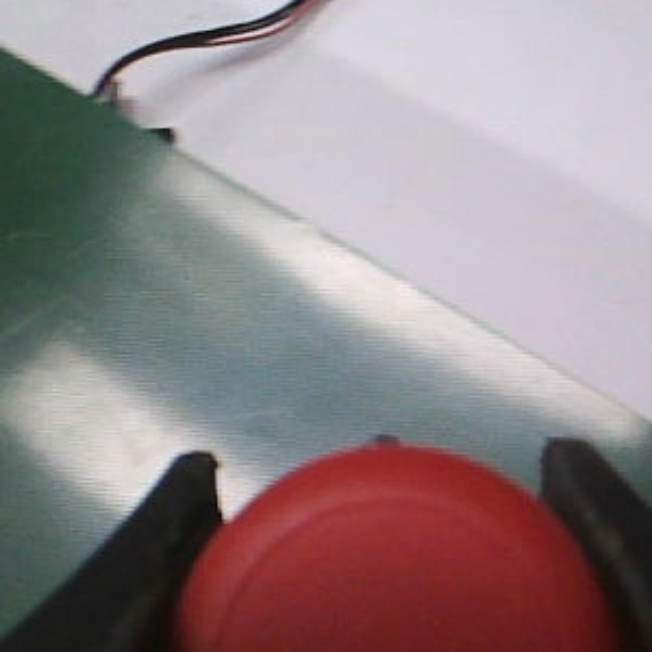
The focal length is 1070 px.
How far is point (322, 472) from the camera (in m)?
0.091
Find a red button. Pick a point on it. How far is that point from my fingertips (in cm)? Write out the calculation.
Where the fingertips would meet: at (402, 531), depth ≈ 11.7 cm
Red button: at (394, 622), depth ≈ 8.2 cm
Forward = object depth - fingertip depth = 8.2 - 11.7 = -3.5 cm
Right of the fingertips ≈ -0.2 cm
Down from the fingertips ≈ -0.3 cm
Distance = √(forward² + right² + down²) = √((-3.5)² + (-0.2)² + (-0.3)²) = 3.5 cm
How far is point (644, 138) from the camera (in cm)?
32.6
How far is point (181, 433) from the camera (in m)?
0.234
